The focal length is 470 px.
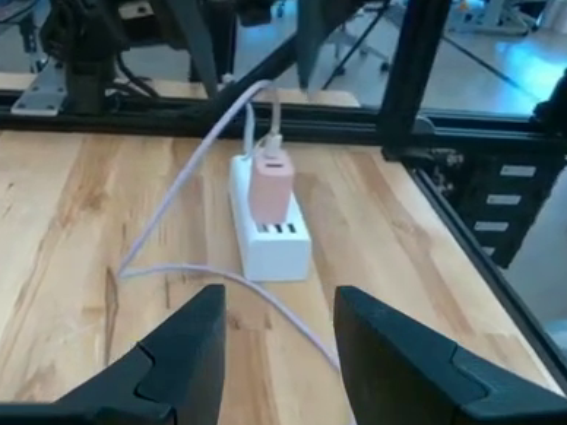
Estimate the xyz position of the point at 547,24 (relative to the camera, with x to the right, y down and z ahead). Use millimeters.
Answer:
(2274, -1635, 4349)

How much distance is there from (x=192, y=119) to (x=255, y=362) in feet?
1.142

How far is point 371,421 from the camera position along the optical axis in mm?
84

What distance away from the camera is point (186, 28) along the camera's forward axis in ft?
1.068

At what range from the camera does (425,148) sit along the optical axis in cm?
58.8

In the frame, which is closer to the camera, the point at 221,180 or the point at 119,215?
the point at 119,215

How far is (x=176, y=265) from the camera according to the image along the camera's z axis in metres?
0.383

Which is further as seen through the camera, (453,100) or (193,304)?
(453,100)

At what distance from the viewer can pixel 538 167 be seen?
621mm

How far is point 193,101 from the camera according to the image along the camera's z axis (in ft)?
1.981

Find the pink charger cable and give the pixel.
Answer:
(177, 186)

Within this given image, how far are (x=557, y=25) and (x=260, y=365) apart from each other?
495.7 centimetres

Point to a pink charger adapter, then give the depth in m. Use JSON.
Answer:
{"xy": [271, 190], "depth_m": 0.366}

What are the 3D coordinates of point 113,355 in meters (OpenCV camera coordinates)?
(-0.112, 0.094, 0.299)

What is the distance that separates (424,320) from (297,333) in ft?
0.330

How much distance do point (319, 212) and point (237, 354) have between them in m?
0.204

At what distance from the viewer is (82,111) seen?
54.1cm

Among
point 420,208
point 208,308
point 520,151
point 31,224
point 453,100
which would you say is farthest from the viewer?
point 453,100

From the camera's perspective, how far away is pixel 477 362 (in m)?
0.071
